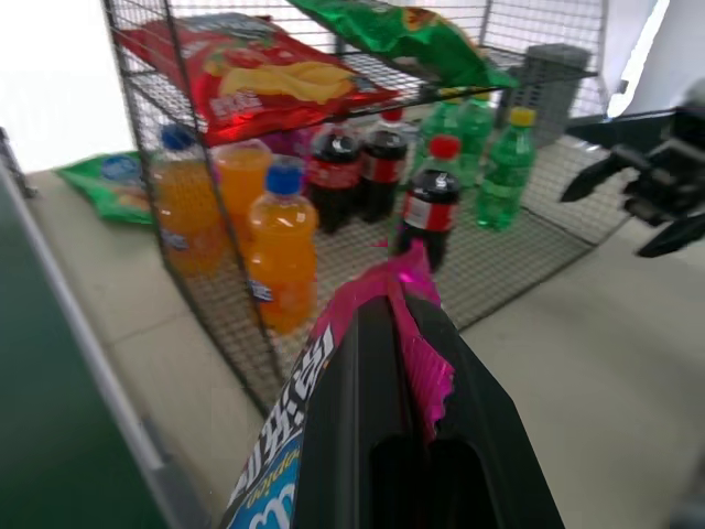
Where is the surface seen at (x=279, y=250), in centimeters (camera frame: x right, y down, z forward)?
(-5.9, -1.3, 35.8)

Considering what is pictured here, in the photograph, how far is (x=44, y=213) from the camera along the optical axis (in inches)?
21.12

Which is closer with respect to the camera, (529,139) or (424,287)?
(424,287)

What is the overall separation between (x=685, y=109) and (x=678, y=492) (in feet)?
1.032

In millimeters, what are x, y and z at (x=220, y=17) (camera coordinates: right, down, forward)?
(-105, -201, 343)

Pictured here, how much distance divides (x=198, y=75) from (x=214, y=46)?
31mm

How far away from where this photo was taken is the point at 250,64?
28.0cm

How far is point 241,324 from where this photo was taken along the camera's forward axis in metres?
0.416

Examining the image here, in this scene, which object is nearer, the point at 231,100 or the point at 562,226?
the point at 231,100

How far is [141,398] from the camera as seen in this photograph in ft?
1.125

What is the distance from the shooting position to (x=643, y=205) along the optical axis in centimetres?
39.0

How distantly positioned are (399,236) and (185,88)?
11.46 inches

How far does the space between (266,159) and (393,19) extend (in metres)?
0.174

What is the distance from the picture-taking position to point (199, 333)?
40.4cm

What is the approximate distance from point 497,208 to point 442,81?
10.16 inches

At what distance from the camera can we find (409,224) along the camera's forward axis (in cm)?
46.9

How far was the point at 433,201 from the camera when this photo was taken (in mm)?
443

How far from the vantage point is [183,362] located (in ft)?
1.233

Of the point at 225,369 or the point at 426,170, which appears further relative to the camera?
the point at 426,170

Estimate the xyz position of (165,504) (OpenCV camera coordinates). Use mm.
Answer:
(-94, 121, 216)

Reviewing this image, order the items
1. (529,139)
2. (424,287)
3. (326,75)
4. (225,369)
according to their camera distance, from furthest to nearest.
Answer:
(529,139) > (225,369) > (326,75) > (424,287)

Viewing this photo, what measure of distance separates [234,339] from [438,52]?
0.300 m

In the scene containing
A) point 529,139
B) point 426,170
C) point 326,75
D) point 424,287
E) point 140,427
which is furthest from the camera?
point 529,139
